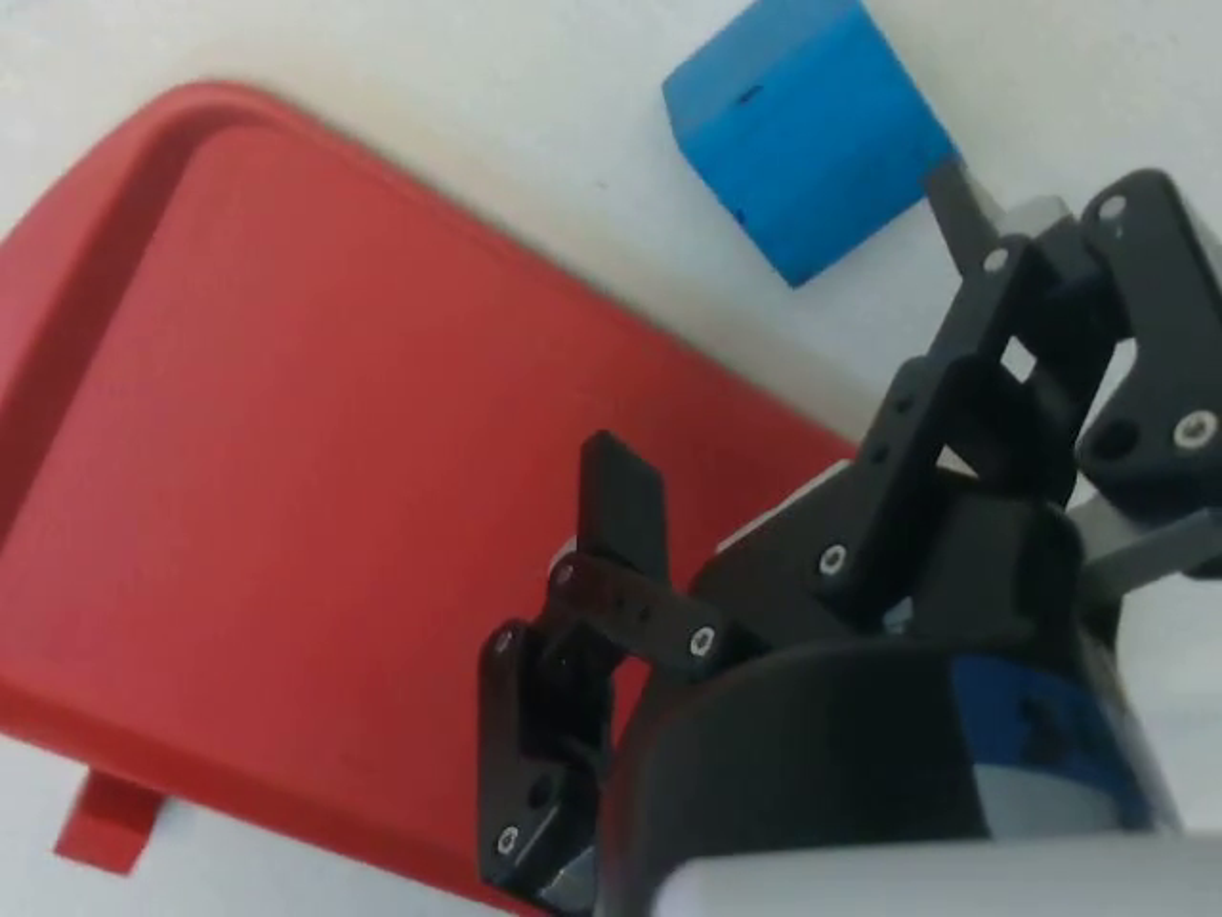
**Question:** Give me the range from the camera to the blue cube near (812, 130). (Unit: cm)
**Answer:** 26.3 cm from the camera.

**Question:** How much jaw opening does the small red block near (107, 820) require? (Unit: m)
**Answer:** Best guess: 0.029 m.

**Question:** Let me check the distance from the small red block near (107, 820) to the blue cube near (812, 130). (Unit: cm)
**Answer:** Best guess: 34.3 cm.

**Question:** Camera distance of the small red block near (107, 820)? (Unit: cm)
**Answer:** I'd estimate 42.3 cm.

